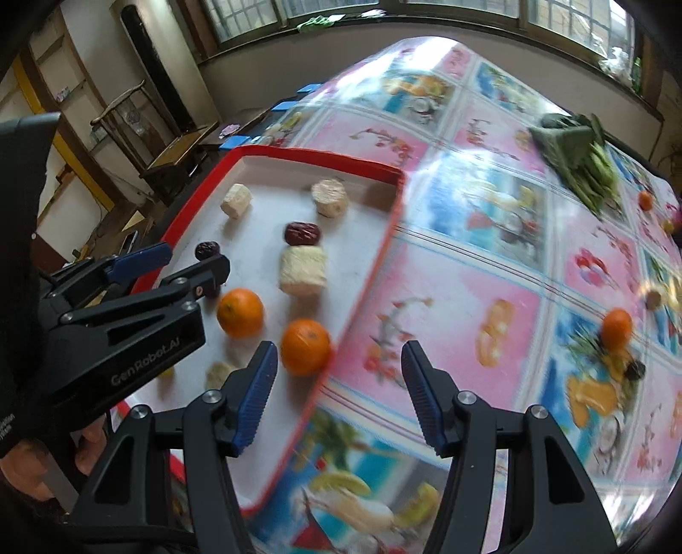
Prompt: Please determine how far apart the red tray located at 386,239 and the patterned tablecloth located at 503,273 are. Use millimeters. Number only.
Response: 102

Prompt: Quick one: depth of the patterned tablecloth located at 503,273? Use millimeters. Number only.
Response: 180

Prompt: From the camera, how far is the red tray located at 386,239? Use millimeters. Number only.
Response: 178

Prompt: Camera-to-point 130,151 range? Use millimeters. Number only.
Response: 1072

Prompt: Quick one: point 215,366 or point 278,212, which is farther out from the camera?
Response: point 278,212

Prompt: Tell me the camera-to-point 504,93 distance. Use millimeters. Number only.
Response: 283

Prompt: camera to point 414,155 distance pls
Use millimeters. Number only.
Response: 262

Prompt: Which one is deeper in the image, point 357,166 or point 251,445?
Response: point 357,166

